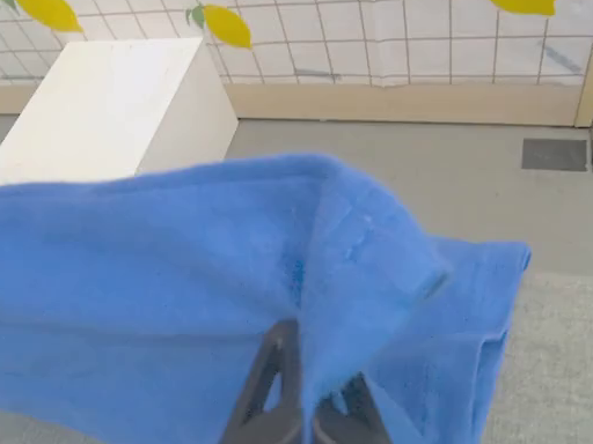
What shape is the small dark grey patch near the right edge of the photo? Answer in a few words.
A flat rectangle
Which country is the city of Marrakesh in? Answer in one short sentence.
Marrakesh is in Morocco.
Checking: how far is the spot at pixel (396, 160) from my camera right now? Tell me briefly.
Approximately 773 mm.
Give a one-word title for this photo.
Cloth
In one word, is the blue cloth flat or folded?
Folded
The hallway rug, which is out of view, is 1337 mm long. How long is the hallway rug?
The hallway rug is 1337 mm long.
